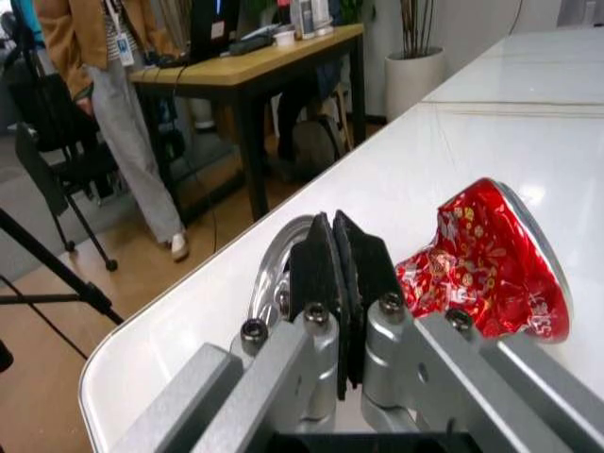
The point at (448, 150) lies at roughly 11.1 inches from the camera.
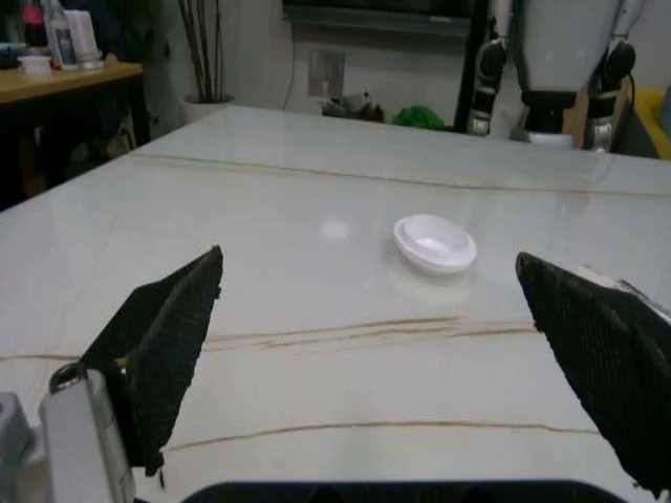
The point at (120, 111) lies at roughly 78.5 inches from the camera.
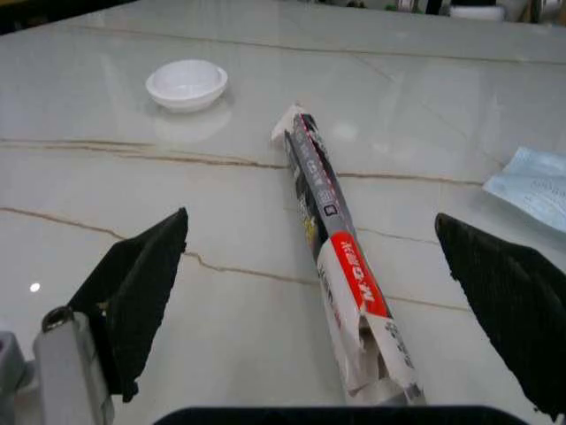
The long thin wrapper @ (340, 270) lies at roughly 5.4 inches from the camera.
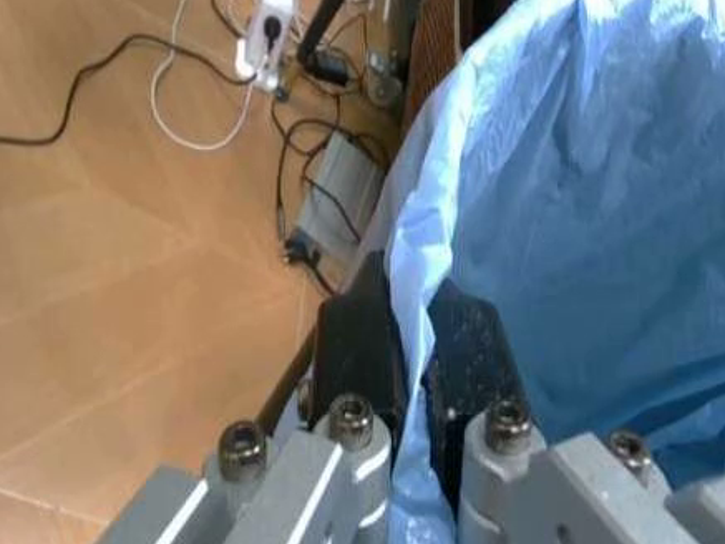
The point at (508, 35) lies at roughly 6.0 inches from the camera.
